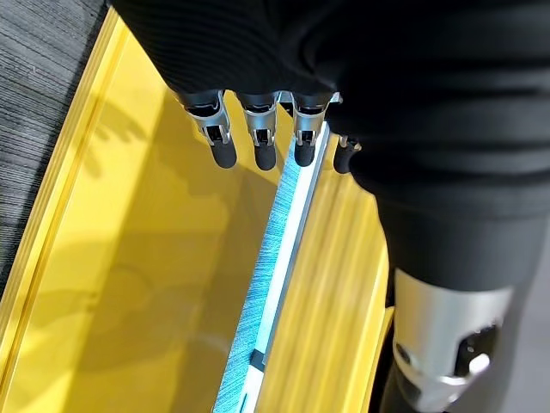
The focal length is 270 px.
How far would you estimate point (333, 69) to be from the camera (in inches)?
2.30

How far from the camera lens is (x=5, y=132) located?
43.2cm

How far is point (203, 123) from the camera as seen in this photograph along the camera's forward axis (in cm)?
13.4

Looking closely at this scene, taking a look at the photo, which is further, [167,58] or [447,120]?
[167,58]

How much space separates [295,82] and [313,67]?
0.016 metres

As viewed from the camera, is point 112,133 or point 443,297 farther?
point 112,133

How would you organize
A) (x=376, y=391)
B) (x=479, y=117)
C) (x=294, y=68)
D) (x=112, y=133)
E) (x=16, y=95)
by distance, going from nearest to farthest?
1. (x=479, y=117)
2. (x=294, y=68)
3. (x=376, y=391)
4. (x=112, y=133)
5. (x=16, y=95)

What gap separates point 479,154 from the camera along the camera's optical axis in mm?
48

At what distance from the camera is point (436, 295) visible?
6.3 centimetres

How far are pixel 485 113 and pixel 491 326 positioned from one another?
4.9 cm

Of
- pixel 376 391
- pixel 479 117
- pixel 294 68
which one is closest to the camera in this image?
pixel 479 117

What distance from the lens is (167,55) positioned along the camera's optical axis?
77 mm

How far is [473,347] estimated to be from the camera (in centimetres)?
6.5

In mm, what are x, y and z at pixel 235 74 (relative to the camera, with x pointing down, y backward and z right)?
(-43, -79, -13)

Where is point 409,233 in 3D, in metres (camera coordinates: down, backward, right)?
(0.003, -0.061, 0.029)

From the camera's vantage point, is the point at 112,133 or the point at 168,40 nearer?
the point at 168,40

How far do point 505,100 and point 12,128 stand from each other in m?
0.631

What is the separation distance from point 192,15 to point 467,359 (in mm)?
106

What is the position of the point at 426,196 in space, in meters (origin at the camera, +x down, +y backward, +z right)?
(-0.005, -0.053, 0.029)

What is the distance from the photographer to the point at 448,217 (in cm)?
5.3

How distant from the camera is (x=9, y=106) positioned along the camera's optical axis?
17.01 inches

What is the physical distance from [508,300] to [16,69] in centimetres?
66.4
